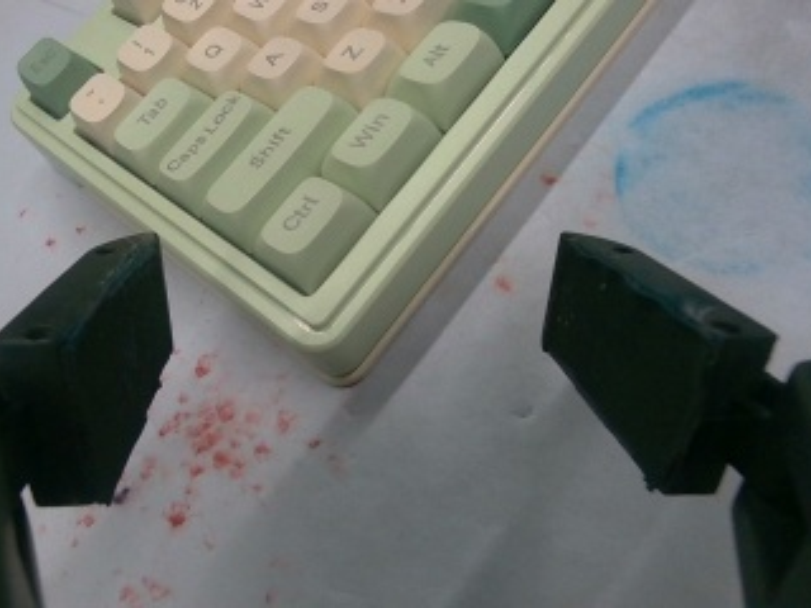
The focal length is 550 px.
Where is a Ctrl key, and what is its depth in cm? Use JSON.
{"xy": [315, 226], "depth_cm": 11.1}
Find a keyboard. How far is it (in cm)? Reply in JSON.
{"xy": [307, 133], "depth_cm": 12.1}
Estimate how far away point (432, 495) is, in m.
0.110
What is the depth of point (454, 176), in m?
0.116
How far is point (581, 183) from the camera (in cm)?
12.7
